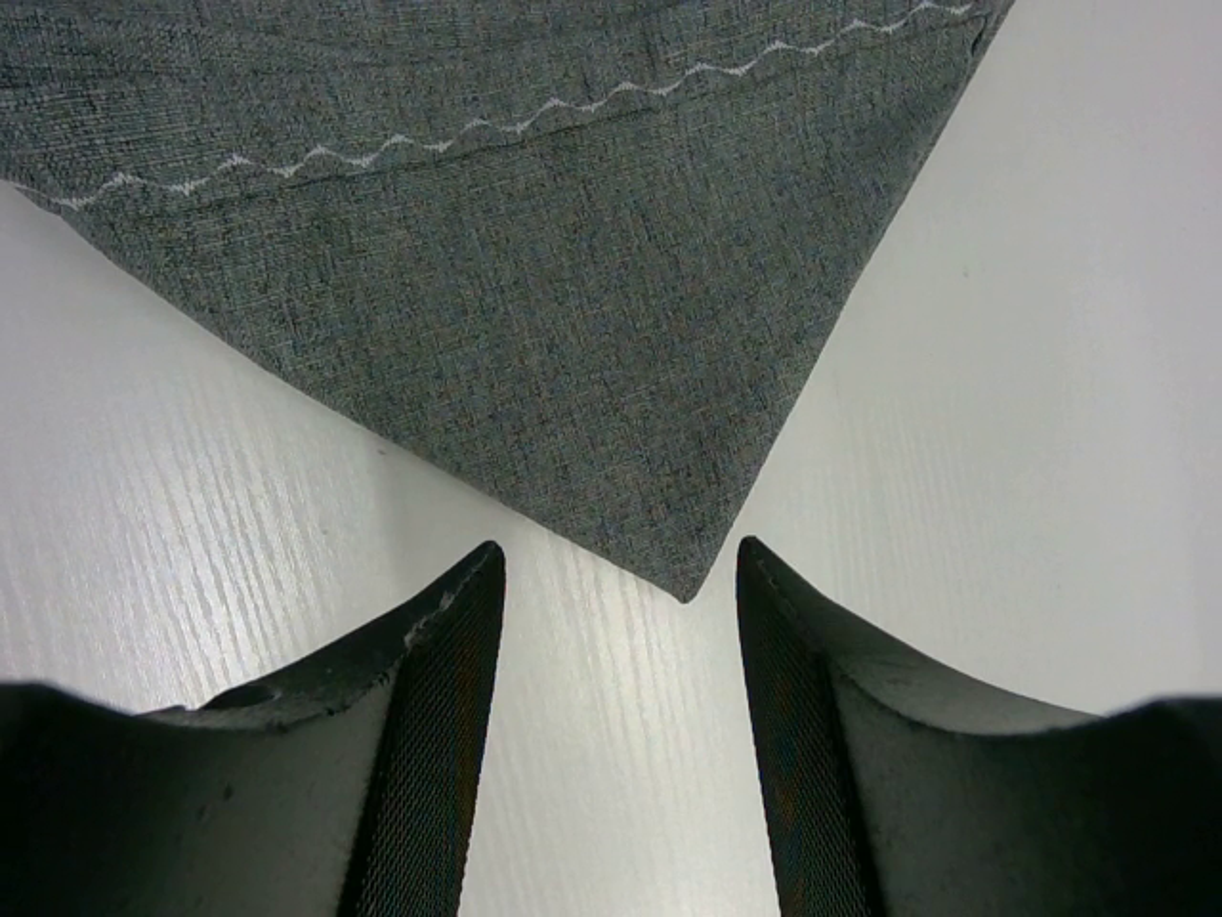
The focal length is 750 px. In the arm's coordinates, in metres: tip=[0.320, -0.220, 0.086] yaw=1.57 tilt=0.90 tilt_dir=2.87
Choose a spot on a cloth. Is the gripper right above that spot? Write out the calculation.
Cloth: at (558, 239)
Spot straight below the gripper: (541, 523)
Error right in the image ≈ 0.005 m
Error up in the image ≈ 0.081 m
Image right, in the arm's axes = (cos(yaw), sin(yaw)) = (cos(1.57), sin(1.57)) = (0.001, 1.000)
Image up, in the arm's axes = (-sin(yaw), cos(yaw)) = (-1.000, 0.001)
Move = error right · image right + error up · image up = 0.005 · (0.001, 1.000) + 0.081 · (-1.000, 0.001) = (-0.081, 0.005) m
Goal = tip + move = (0.320, -0.220) + (-0.081, 0.005) = (0.239, -0.215) m
Distance to move = √((-0.081)² + 0.005²) = 0.081 m
Lined up (within 0.02 m)? 0.081 ≥ 0.02, so no
